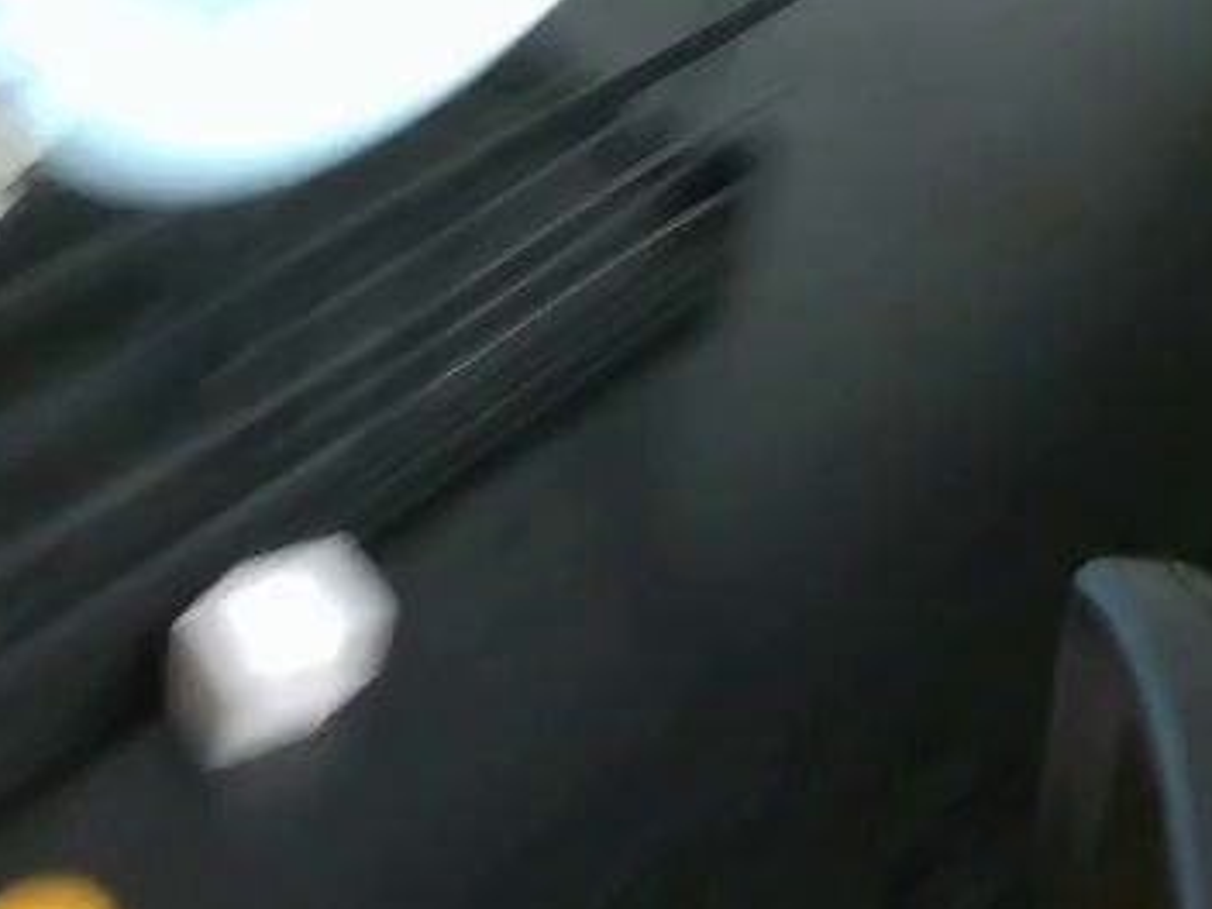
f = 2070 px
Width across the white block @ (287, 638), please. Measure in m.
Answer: 0.043 metres.
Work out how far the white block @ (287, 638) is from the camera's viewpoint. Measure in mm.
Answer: 513 millimetres.
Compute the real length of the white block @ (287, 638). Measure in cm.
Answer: 6.7 centimetres.
